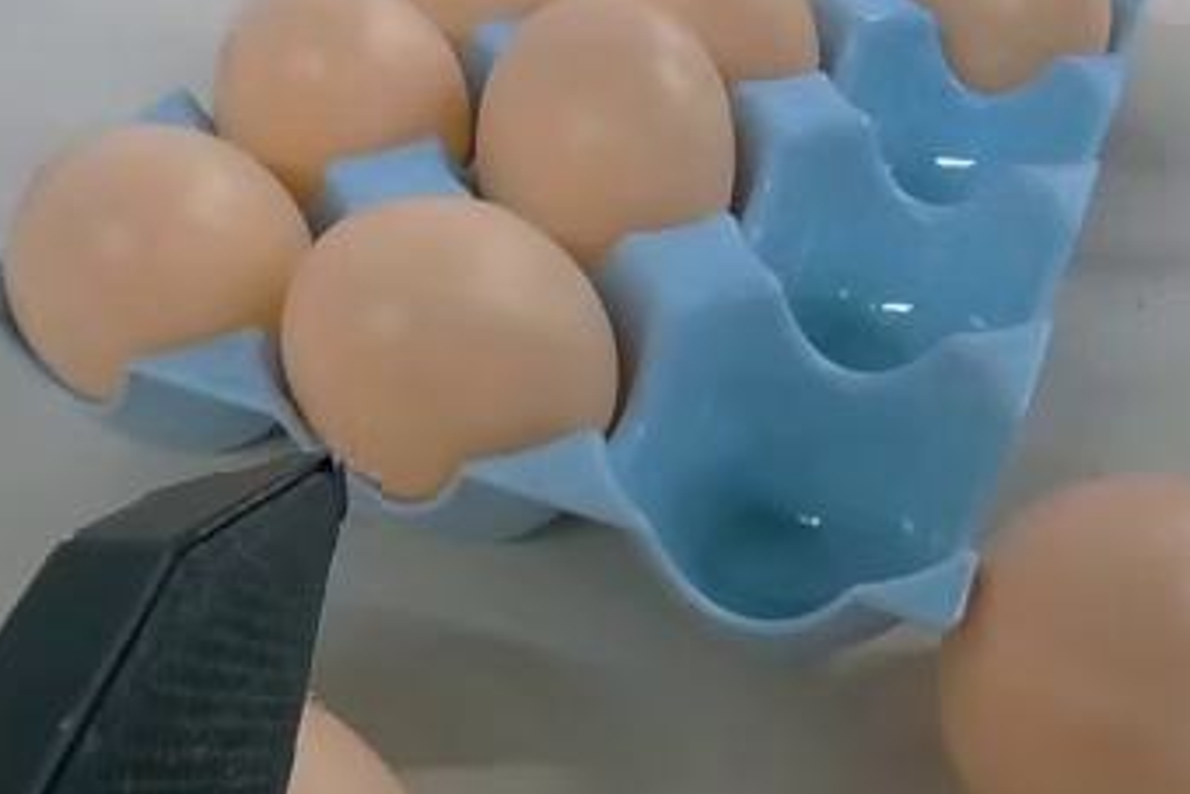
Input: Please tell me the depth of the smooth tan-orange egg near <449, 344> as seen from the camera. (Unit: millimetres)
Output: approximately 167 millimetres
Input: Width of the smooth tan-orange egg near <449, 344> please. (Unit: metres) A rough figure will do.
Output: approximately 0.04 metres
